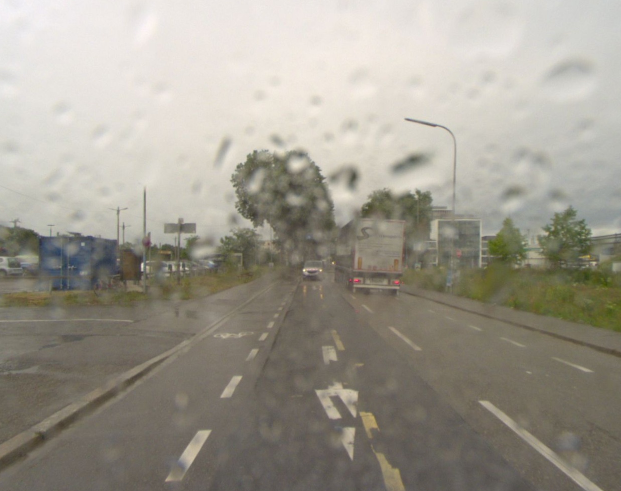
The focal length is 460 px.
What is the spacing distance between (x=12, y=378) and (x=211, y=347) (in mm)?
3871

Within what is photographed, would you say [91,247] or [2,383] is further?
[91,247]

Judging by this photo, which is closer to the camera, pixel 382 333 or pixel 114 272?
pixel 382 333

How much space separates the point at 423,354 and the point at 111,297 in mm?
13406

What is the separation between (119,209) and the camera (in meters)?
60.4

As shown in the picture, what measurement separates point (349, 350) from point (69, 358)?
4.95 metres

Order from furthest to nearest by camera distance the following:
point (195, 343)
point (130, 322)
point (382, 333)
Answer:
1. point (130, 322)
2. point (382, 333)
3. point (195, 343)

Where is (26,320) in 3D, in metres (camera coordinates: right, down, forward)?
(-7.46, 1.98, 11.89)

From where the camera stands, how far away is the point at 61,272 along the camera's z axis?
18676 mm

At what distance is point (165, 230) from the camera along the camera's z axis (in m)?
22.4

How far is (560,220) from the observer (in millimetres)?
30529

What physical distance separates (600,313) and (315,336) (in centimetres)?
802

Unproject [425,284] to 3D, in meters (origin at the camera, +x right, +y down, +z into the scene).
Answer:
(7.06, 2.47, 28.24)

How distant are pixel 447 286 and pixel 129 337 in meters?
18.2

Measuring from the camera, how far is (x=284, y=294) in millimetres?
23753

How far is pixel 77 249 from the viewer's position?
18.7 metres

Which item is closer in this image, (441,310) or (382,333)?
(382,333)

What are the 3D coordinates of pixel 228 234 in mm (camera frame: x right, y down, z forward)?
(-11525, -1355, 63921)

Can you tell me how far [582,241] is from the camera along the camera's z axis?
2970cm

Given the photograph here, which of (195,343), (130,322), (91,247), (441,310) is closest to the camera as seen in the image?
(195,343)

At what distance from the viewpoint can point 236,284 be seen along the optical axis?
3062 centimetres

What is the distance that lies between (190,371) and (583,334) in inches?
365

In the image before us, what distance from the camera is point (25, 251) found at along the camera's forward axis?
4046cm
